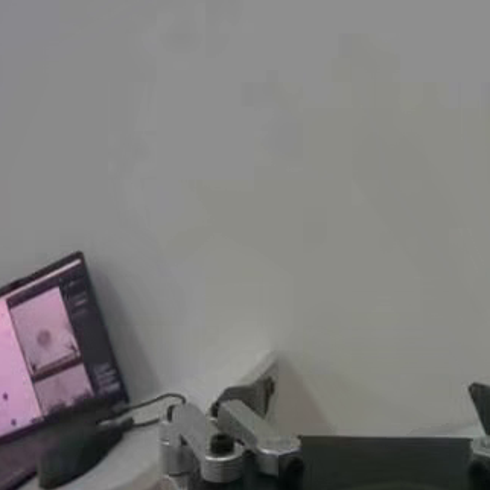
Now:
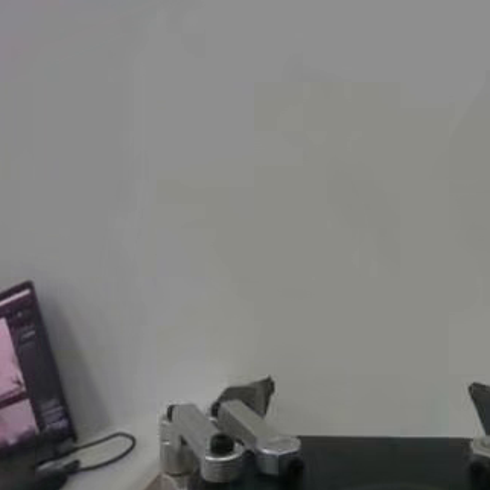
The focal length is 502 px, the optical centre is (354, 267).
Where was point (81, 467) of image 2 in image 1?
[135, 424]
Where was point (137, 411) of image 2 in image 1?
[184, 374]
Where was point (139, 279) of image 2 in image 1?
[182, 246]
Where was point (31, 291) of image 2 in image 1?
[81, 261]
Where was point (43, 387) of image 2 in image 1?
[96, 352]
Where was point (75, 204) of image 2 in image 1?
[119, 175]
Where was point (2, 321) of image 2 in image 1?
[56, 291]
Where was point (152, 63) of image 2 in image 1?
[189, 30]
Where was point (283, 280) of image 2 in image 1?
[323, 244]
